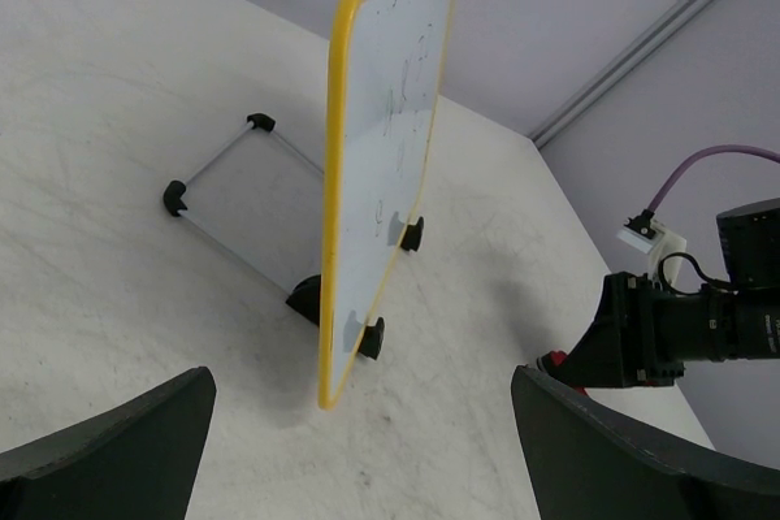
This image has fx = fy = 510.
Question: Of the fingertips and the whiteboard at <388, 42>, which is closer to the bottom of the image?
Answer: the fingertips

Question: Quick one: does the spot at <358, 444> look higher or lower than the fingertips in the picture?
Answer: lower

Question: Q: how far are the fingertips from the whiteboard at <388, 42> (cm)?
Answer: 15.2

